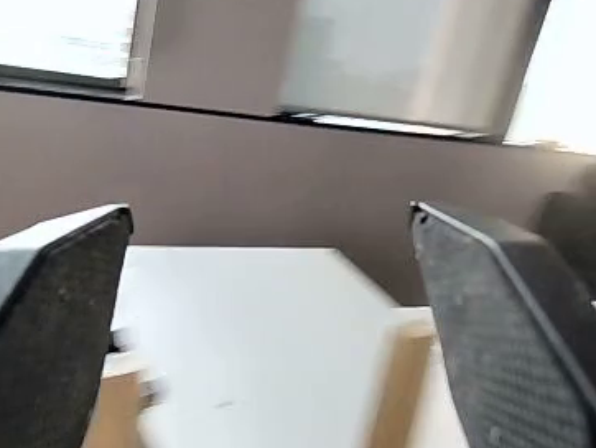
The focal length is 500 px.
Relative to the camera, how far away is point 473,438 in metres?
0.079

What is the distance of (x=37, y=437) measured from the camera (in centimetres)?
7.0

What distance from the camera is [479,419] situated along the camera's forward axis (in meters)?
0.076

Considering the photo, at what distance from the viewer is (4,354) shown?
0.063 metres

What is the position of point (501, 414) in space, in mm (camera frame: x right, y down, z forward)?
(27, 26, 70)

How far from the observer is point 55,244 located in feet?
0.244

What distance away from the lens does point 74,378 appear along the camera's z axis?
79 millimetres

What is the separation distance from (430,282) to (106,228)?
2.38 inches

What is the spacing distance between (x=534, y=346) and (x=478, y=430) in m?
0.021

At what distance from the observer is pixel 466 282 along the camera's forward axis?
78 millimetres

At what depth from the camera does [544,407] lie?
6.1 centimetres

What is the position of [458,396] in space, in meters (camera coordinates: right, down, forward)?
(0.026, 0.028, 0.084)

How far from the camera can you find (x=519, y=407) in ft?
0.216

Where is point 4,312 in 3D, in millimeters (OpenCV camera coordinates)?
(-37, 11, 63)
